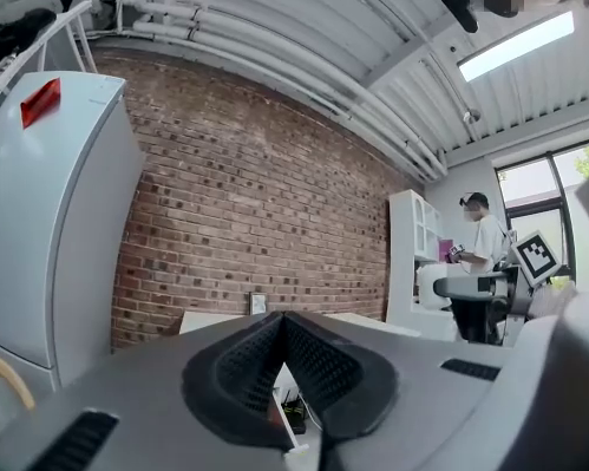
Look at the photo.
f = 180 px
Please tell me whether the point at x=331, y=67 or the point at x=188, y=303 is farther from the camera. -> the point at x=331, y=67
the depth at the point at x=274, y=202? Report lengths in metres. -> 1.20 m
What's the camera's distance to the point at x=270, y=83? Report lengths in metres. -> 1.27 m
Is the point at x=137, y=313 nearer to the camera than the point at x=383, y=83, or the other way round? -> the point at x=137, y=313
Could you tell me how far apart the point at x=137, y=313 and the point at x=270, y=83 really are? Report lengths in metres. -> 1.98 m
Check whether the distance from the camera to the point at x=398, y=233 exceeds 0.97 m. -> yes
